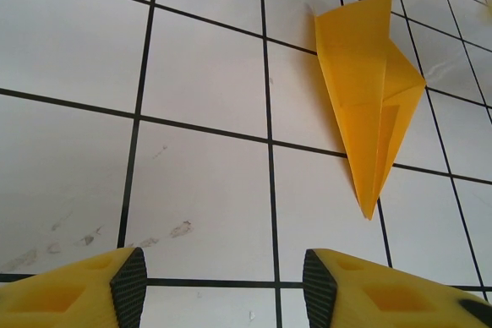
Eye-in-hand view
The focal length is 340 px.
The orange-yellow paper seen at (x=374, y=86) within 98 millimeters of the fingers' ends?
Answer: nope
